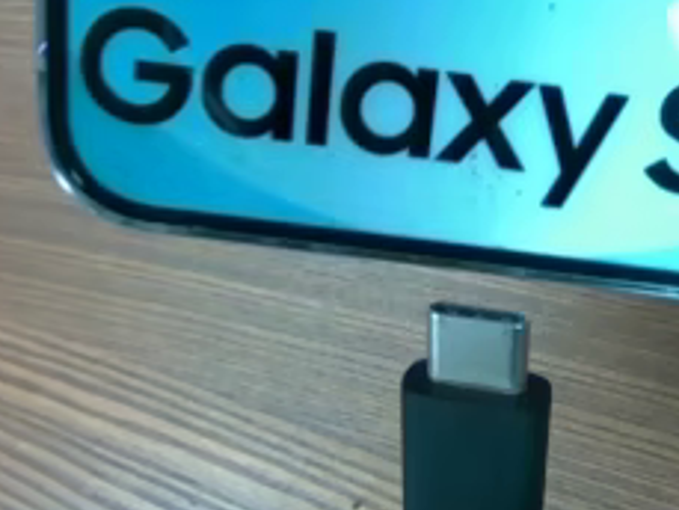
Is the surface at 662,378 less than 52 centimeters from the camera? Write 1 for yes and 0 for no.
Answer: 1
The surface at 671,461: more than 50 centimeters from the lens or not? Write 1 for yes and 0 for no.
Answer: 0
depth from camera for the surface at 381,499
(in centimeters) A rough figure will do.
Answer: ~28 centimeters.
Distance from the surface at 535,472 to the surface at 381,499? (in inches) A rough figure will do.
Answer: ~8 inches.
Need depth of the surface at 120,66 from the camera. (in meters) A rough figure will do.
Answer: ~0.08 meters.
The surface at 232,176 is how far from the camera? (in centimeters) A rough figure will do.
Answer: ~8 centimeters.
